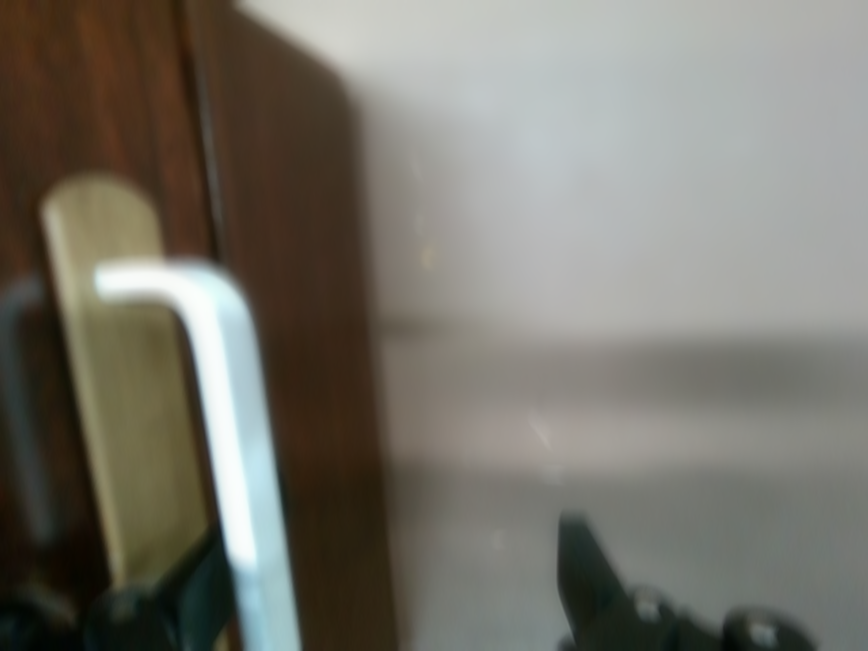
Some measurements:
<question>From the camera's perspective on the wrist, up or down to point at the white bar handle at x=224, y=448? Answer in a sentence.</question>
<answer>To point straight at the white bar handle at x=224, y=448, the robot's hand shifts in its camera picture up.</answer>
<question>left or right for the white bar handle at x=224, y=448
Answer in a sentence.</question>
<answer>The side of the gripper that the white bar handle at x=224, y=448 is on is the left.</answer>
